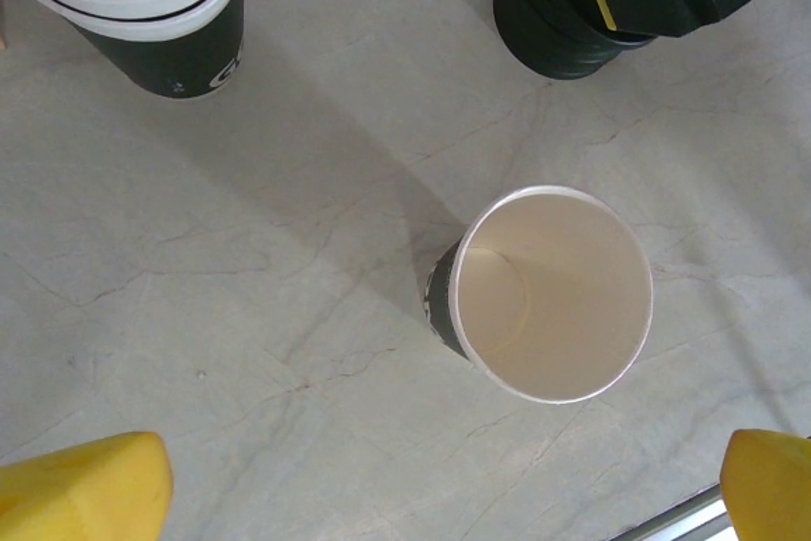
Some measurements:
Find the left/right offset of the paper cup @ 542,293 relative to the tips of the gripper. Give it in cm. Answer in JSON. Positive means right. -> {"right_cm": 6}
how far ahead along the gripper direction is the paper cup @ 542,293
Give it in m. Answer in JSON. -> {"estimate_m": 0.20}
